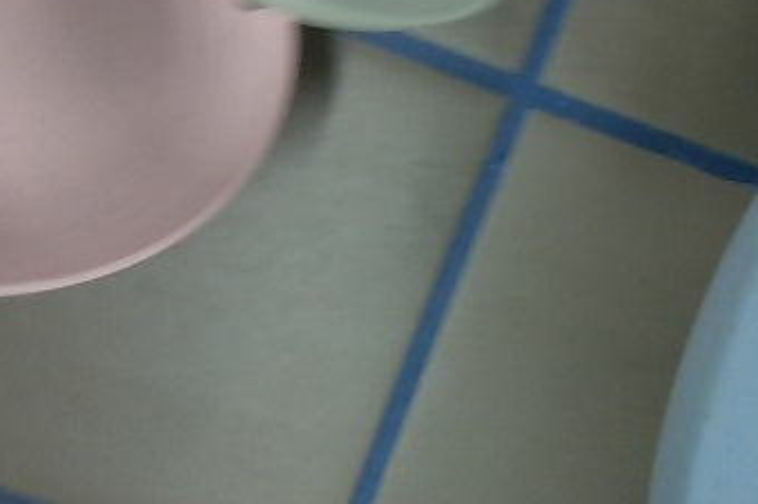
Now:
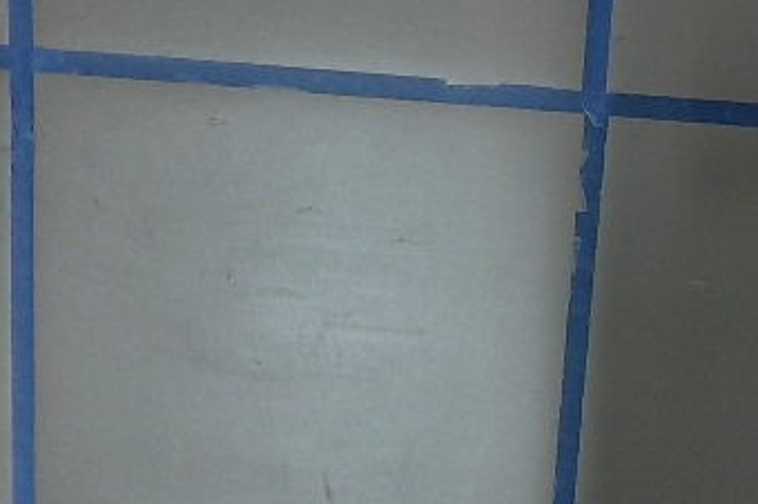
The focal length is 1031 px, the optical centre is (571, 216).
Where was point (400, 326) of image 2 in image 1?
hidden
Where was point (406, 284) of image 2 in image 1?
hidden
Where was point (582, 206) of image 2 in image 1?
out of view
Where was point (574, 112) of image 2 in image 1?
out of view
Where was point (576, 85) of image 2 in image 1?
out of view
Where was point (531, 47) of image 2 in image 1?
out of view
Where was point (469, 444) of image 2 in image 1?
out of view
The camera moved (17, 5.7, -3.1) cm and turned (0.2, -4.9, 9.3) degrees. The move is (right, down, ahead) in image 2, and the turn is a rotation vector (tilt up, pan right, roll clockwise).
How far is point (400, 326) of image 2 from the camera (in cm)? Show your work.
Match in image 1: hidden, so can't triangulate
Depth ≈ 45.4 cm
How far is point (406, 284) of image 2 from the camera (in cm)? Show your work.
Match in image 1: hidden, so can't triangulate
Depth ≈ 45.0 cm
